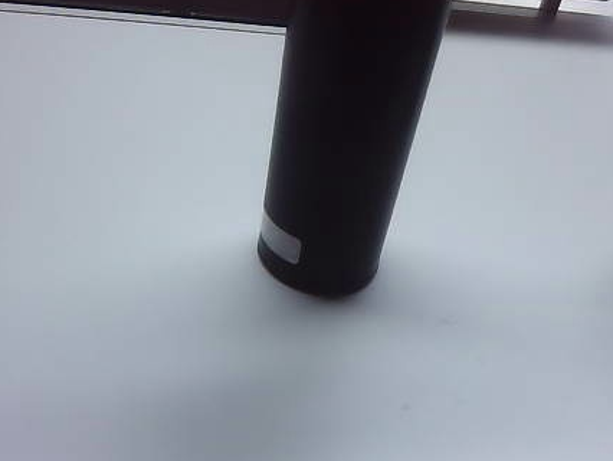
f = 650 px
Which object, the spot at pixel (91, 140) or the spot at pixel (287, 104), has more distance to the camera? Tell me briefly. The spot at pixel (91, 140), by depth.
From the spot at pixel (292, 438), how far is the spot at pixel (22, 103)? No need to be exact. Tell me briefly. It's about 295 millimetres.
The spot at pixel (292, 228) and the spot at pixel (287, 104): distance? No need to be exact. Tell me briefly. I'd say 57 millimetres.
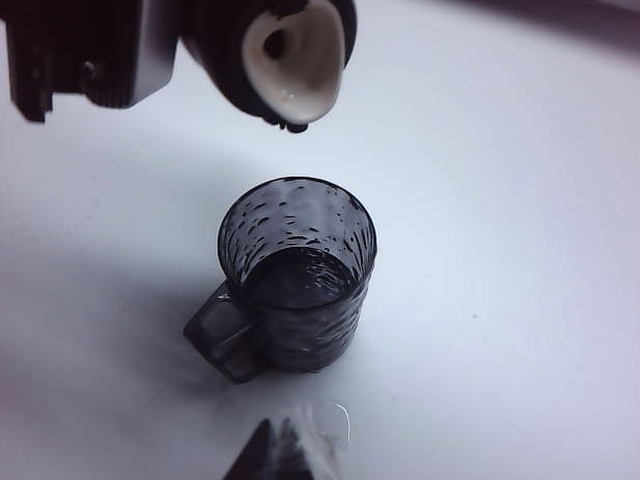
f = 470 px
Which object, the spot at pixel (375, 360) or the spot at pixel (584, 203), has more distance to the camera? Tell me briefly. The spot at pixel (584, 203), by depth.
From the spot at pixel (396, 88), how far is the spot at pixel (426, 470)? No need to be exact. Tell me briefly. It's about 308 millimetres.
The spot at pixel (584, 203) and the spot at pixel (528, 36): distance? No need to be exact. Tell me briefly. I'd say 203 millimetres.
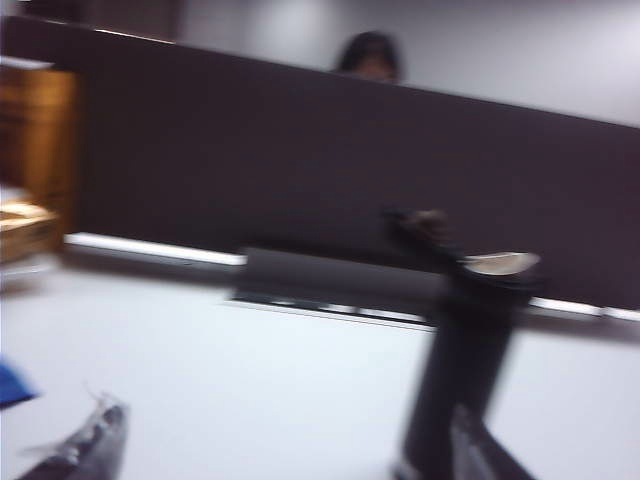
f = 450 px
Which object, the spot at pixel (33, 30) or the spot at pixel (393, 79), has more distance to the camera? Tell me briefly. The spot at pixel (393, 79), by depth.
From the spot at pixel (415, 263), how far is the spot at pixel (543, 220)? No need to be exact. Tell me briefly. It's about 227 millimetres.
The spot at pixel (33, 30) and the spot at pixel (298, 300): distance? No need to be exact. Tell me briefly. I'd say 563 millimetres.
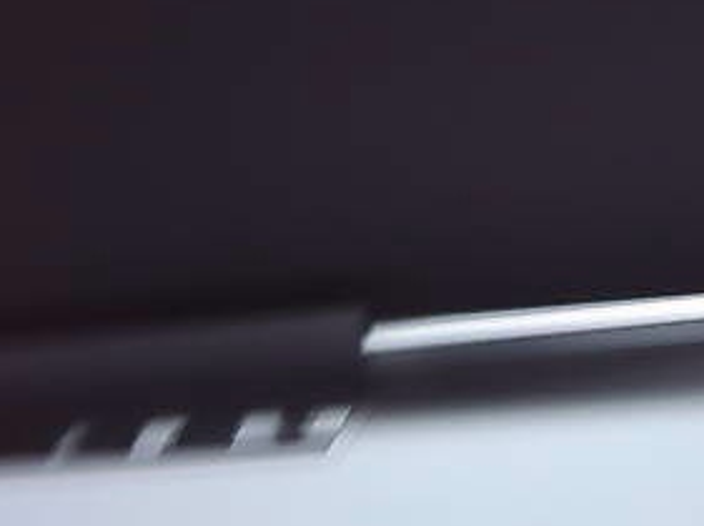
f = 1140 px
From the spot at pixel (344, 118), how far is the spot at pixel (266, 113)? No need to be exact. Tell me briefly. It's about 58 millimetres.
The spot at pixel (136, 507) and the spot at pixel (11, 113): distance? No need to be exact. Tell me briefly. I'd say 318 millimetres.
